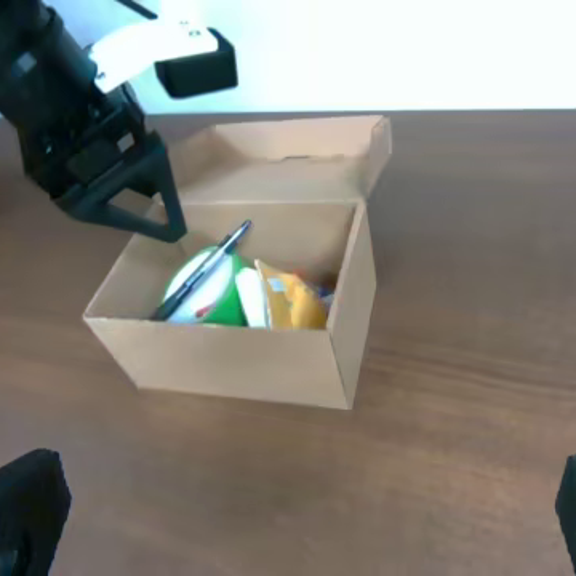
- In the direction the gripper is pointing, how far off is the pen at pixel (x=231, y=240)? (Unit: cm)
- 35.1 centimeters.
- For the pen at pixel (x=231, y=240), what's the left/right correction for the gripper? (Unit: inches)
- Left: 2.9 inches.
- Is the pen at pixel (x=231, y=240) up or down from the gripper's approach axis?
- Down.
